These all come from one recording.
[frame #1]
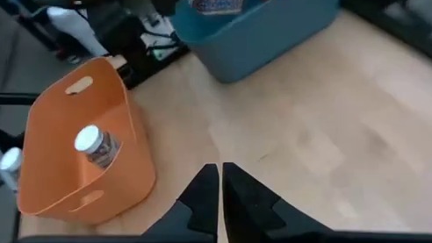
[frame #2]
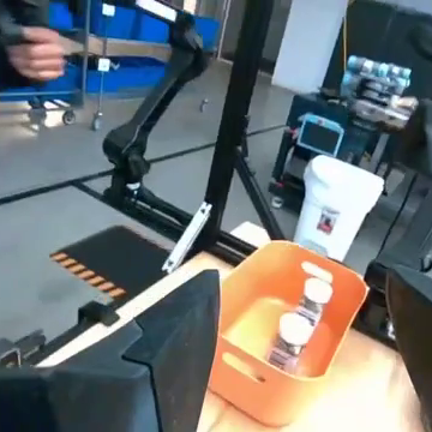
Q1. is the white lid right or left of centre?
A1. right

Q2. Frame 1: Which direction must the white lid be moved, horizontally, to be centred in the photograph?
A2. right

